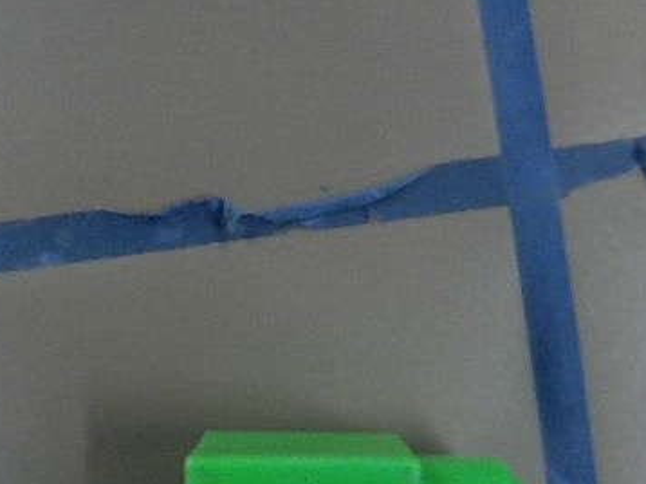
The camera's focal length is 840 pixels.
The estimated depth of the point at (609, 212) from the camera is 0.168 meters.
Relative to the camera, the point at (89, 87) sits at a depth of 0.167 meters.
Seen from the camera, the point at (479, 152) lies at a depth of 0.168 meters.
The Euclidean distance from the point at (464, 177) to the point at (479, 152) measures 0.006 meters.
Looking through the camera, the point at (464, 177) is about 0.167 meters away.
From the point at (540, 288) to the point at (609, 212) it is 0.020 meters.
